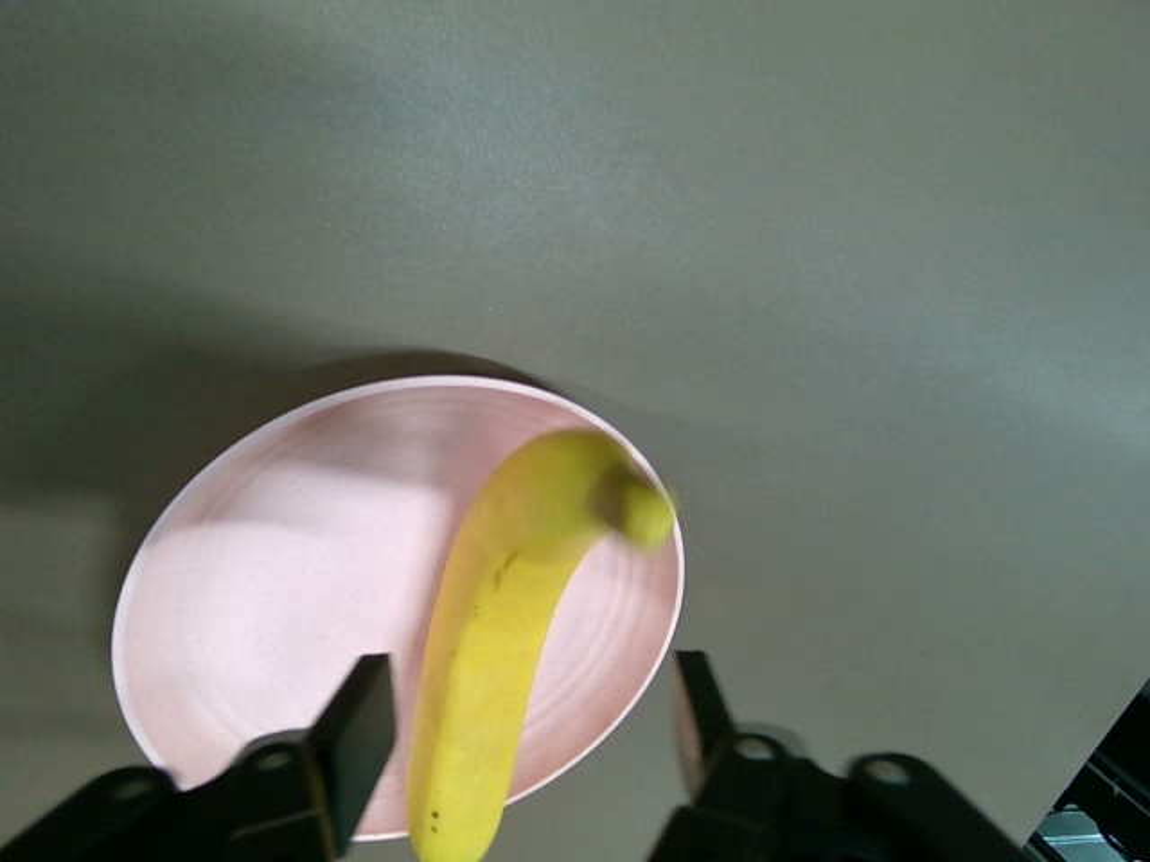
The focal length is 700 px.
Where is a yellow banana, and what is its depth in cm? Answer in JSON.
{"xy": [511, 629], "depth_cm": 22.6}
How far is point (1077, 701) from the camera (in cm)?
47.3
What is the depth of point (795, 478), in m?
0.304
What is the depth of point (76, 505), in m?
0.208
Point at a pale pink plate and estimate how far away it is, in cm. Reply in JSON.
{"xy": [270, 555], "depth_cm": 22.5}
